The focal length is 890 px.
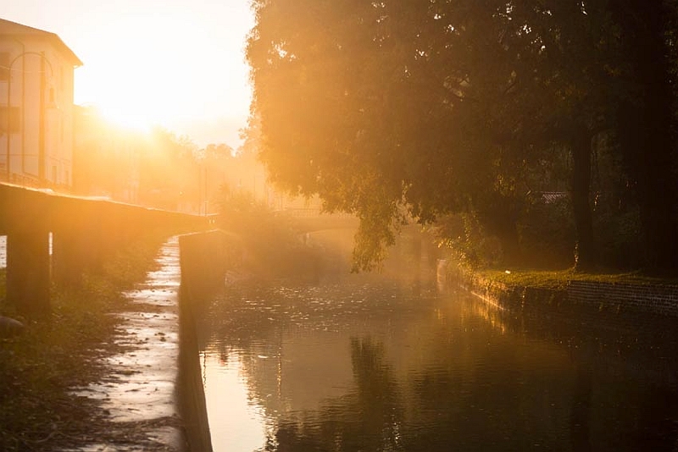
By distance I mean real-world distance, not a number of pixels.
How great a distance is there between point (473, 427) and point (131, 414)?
8.66 meters

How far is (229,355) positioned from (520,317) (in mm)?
10105

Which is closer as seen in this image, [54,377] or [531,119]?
[54,377]

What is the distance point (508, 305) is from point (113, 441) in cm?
2421

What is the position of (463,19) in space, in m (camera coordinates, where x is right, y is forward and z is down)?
(3.01, 21.58, -5.02)

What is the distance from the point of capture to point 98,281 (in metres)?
13.7

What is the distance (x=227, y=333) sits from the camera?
22.5 meters

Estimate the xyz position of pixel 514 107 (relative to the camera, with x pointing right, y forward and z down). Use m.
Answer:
(4.56, 23.22, -3.11)

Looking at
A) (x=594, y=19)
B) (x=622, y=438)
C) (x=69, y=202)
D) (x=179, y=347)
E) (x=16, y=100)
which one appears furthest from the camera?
(x=16, y=100)

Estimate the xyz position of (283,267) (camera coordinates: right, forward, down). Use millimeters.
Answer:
(-3250, 52125, 2407)

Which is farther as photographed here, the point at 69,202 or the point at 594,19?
the point at 594,19

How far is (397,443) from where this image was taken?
39.2 ft

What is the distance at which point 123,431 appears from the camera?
15.1 ft

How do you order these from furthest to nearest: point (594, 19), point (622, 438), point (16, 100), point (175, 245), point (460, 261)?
point (16, 100), point (460, 261), point (175, 245), point (594, 19), point (622, 438)

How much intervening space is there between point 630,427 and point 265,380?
649cm

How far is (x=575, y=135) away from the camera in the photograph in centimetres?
2452

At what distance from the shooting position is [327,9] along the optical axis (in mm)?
24641

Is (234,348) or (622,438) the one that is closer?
(622,438)

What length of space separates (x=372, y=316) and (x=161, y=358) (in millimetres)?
20567

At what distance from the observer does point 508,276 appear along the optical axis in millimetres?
29875

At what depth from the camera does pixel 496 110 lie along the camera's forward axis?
907 inches

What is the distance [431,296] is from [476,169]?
12.5 m

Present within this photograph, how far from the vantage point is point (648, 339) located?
19438mm
